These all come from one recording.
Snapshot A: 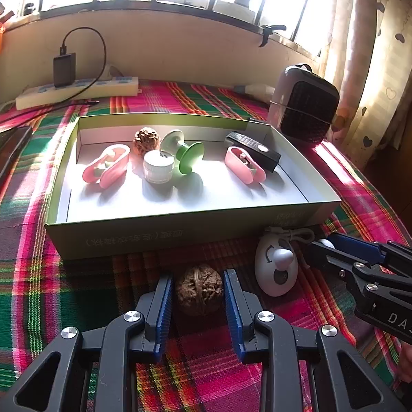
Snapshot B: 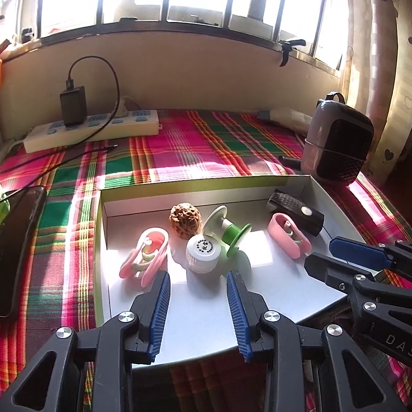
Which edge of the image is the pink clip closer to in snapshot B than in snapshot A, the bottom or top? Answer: bottom
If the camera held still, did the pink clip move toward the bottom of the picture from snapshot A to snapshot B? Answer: yes
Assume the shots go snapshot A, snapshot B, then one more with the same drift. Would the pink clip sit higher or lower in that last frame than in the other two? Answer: lower
